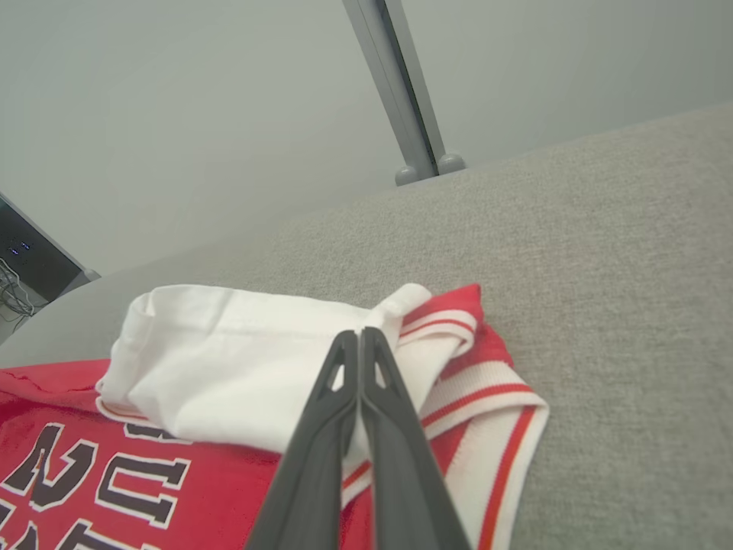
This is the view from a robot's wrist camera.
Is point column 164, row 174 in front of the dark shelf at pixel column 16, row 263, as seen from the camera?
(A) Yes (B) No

(A)

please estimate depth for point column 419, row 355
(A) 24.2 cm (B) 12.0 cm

(B)

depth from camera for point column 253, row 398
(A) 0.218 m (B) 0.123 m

(B)

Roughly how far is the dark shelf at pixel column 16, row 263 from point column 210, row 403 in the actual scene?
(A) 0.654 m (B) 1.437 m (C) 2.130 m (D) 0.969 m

(C)

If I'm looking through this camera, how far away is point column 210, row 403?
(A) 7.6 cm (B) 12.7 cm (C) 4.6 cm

(B)

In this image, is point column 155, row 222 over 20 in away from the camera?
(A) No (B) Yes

(B)

